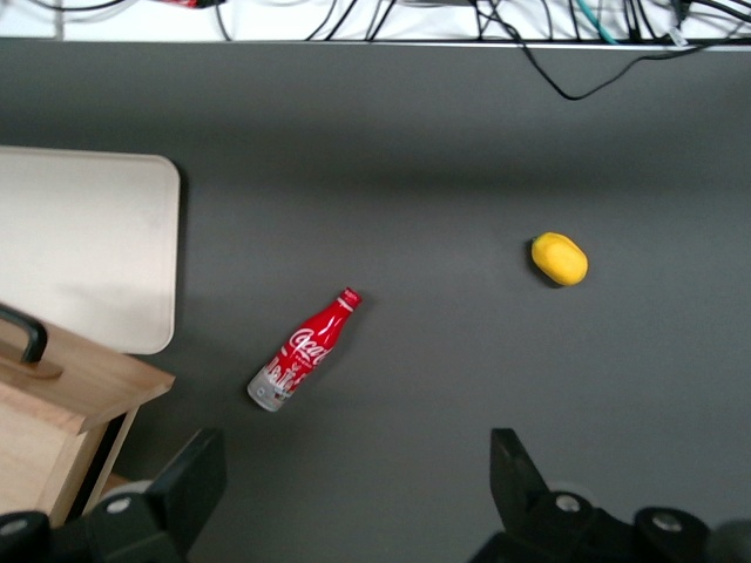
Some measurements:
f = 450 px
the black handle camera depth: 35.7 centimeters
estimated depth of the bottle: 57.8 centimeters
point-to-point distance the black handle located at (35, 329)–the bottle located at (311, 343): 29.2 centimeters
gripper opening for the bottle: 5.0 centimeters
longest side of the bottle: 19.0 centimeters
